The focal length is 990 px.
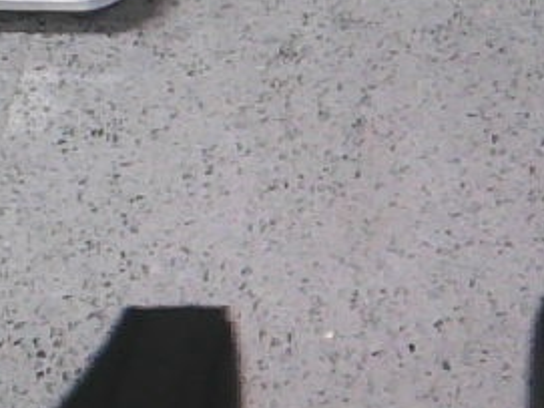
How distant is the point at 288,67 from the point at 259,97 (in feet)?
0.047

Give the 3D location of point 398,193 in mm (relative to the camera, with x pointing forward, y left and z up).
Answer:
(289, -37, 3)

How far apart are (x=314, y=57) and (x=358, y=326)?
9.2 centimetres

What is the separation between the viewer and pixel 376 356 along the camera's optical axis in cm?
26.7

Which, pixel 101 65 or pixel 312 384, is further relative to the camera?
pixel 101 65

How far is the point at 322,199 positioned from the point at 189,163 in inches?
1.66

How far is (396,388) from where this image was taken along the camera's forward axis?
0.262 meters

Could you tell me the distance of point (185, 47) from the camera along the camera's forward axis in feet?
1.057

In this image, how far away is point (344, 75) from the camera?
31.1 centimetres

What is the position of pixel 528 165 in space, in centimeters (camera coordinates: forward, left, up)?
(28.8, -7.6, 1.1)

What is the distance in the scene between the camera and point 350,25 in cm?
32.0

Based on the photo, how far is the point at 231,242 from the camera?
0.287 metres

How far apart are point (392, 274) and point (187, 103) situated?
8.6 centimetres

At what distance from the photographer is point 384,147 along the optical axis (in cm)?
29.7

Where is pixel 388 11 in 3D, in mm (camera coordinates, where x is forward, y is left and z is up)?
(321, -38, 64)

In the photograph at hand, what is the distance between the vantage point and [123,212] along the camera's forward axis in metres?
0.296

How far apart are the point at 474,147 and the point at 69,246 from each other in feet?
0.399

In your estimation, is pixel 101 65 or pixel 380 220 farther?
pixel 101 65

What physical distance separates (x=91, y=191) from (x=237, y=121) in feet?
0.158

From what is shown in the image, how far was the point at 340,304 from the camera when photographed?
27.5 cm
